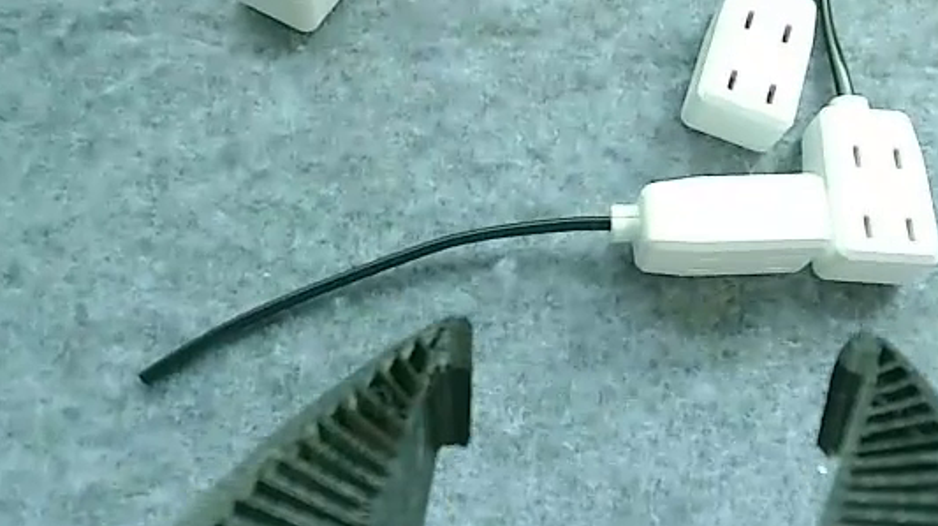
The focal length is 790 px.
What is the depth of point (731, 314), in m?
0.226
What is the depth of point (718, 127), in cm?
23.8
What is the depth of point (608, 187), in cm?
23.6
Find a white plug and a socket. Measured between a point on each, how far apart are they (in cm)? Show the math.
White plug: pixel (731, 226), depth ≈ 20.7 cm
Socket: pixel (872, 192), depth ≈ 21.8 cm
Gap across the image ≈ 4.2 cm
Depth gap = 21.8 - 20.7 = 1.1 cm
Straight-line distance = sqrt(gap across the image^2 + depth gap^2) = sqrt(4.2^2 + 1.1^2) = 4.3 cm
